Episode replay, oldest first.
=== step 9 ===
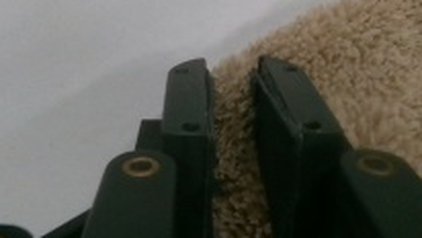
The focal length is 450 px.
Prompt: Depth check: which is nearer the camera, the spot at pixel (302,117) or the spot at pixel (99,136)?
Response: the spot at pixel (302,117)

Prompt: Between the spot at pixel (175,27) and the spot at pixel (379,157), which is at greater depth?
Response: the spot at pixel (175,27)

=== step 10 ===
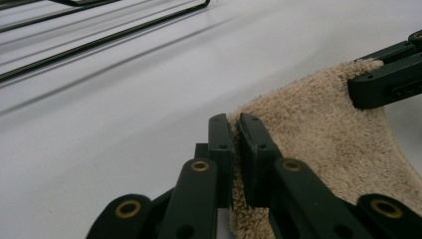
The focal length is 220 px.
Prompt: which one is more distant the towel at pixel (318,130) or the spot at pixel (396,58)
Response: the spot at pixel (396,58)

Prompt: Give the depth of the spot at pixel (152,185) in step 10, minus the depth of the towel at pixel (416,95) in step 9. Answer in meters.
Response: 0.026 meters

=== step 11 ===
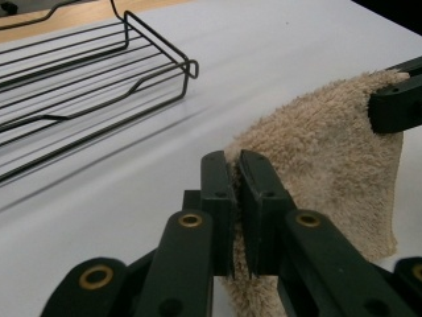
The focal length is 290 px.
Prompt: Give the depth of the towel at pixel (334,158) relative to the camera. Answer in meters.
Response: about 0.145 meters

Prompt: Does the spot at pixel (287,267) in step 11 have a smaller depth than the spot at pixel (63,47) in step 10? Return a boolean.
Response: true

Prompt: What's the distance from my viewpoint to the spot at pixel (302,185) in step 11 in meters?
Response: about 0.135 meters

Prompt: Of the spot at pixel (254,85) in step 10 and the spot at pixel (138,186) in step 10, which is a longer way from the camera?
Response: the spot at pixel (254,85) in step 10

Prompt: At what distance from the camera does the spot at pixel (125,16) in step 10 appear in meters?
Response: about 0.190 meters

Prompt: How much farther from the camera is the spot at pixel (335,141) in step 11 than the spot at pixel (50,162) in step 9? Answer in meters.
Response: 0.038 meters

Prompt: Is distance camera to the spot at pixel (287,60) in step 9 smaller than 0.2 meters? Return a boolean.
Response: true

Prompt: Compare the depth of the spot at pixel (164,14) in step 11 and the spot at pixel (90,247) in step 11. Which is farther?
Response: the spot at pixel (164,14) in step 11

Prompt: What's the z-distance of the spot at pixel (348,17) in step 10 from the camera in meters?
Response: about 0.256 meters

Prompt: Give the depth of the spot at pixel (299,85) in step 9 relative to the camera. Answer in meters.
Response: about 0.086 meters

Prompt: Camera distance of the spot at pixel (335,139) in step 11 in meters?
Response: about 0.143 meters

